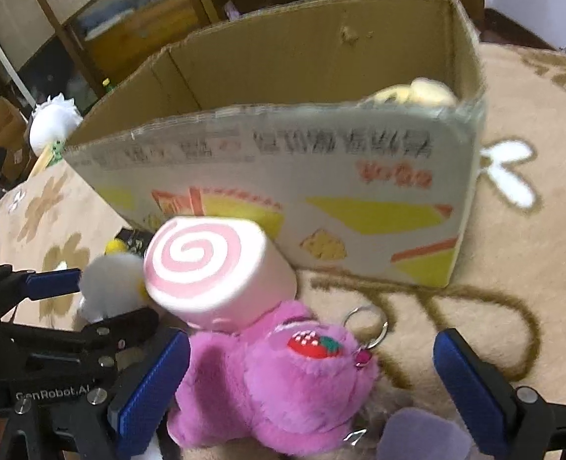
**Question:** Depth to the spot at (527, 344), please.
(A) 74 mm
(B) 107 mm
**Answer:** (B)

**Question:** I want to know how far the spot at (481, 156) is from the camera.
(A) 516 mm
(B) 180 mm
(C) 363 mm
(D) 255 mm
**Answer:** (B)

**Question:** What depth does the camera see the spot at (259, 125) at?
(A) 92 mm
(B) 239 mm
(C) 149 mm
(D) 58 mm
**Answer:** (A)

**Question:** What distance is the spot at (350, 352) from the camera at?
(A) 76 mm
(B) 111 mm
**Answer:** (B)

